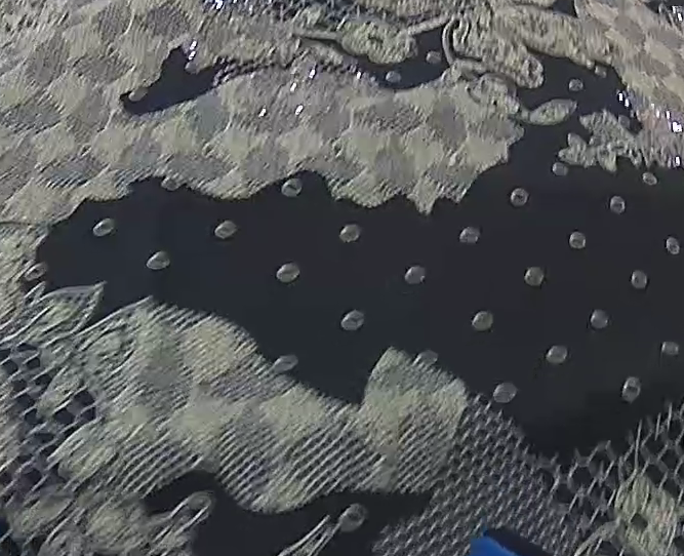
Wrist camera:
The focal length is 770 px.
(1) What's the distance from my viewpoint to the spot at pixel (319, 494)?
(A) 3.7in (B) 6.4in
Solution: B
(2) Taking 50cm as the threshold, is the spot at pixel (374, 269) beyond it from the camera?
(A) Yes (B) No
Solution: B
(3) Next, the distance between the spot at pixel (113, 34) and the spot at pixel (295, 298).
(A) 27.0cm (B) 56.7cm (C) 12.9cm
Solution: C
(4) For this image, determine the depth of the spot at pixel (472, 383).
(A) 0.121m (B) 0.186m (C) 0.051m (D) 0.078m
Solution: B
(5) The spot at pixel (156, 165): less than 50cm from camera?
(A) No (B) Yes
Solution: B
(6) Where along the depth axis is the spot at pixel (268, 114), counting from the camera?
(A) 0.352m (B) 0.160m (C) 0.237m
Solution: C
